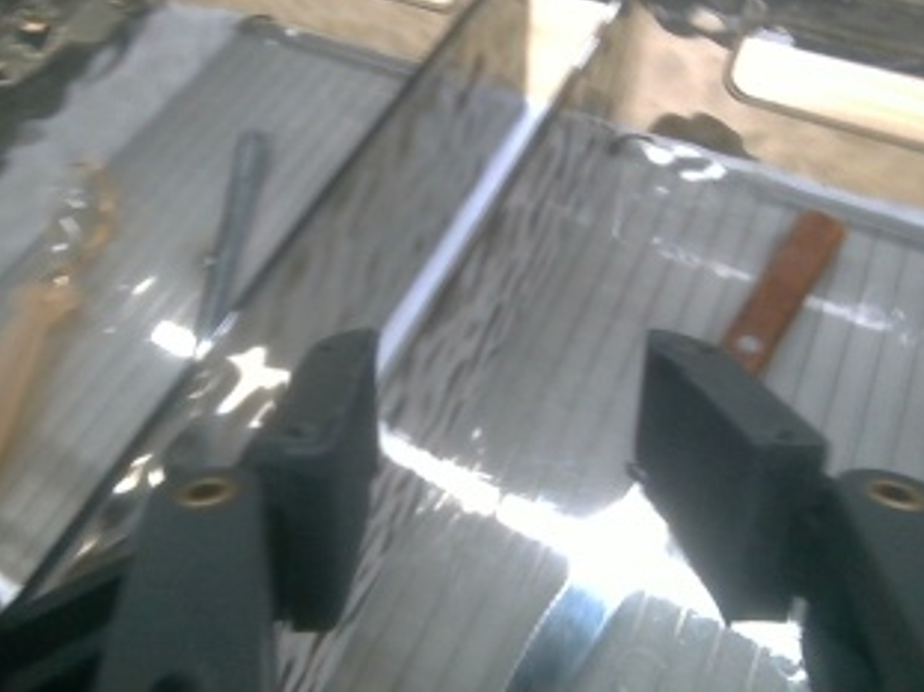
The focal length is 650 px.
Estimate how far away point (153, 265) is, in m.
0.246
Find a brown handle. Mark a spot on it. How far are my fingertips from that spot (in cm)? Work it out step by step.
Where the fingertips would meet: pixel (501, 373), depth: about 11.2 cm
Brown handle: pixel (785, 292), depth: about 21.1 cm
Ahead = object depth - fingertip depth = 21.1 - 11.2 = 9.9 cm
Right of the fingertips: about 10.1 cm
Down from the fingertips: about -2.1 cm
Total distance = sqrt(ahead^2 + right^2 + down^2) = sqrt(9.9^2 + 10.1^2 + (-2.1)^2) = 14.3 cm
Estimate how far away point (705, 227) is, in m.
0.237
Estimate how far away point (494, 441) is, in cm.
20.5
